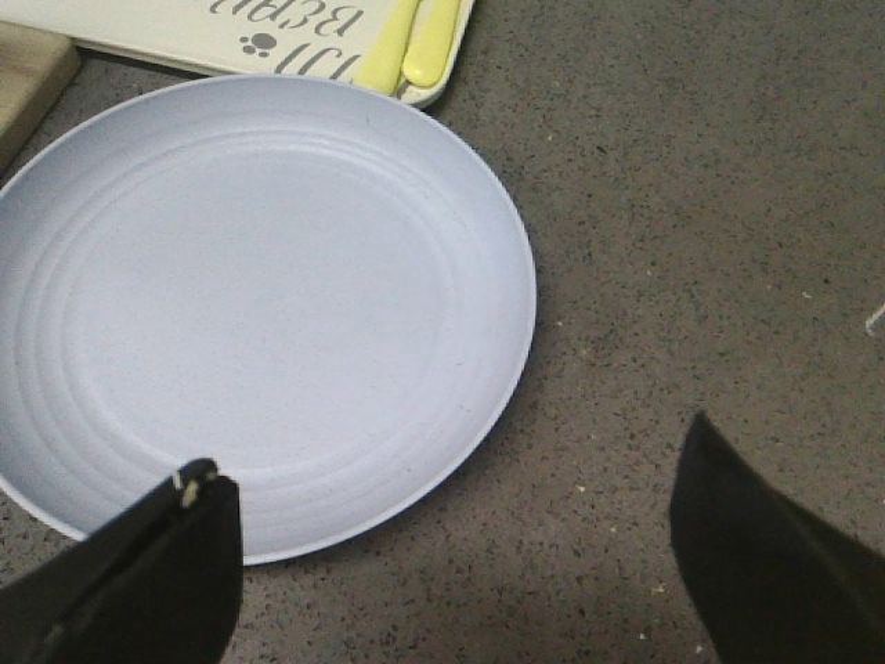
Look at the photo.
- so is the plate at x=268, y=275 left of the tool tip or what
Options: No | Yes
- Yes
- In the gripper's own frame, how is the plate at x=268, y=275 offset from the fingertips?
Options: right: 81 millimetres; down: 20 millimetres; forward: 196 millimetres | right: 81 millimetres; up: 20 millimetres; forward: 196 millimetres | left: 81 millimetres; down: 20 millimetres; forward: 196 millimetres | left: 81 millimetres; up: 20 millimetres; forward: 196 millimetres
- left: 81 millimetres; down: 20 millimetres; forward: 196 millimetres
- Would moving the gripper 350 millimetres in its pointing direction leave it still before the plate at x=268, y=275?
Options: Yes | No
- No
